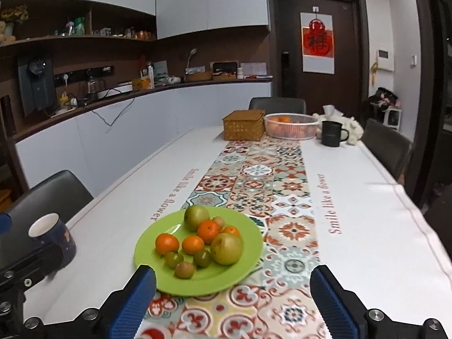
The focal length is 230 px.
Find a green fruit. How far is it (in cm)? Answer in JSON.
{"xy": [195, 214], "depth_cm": 40.2}
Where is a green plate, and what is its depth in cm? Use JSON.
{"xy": [210, 280], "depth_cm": 31.3}
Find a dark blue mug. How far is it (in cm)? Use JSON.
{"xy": [61, 235], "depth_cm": 33.8}
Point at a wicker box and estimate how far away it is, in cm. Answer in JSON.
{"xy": [243, 124], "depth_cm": 89.6}
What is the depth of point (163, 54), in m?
1.939
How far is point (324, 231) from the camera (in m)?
0.409
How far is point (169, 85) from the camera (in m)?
1.773
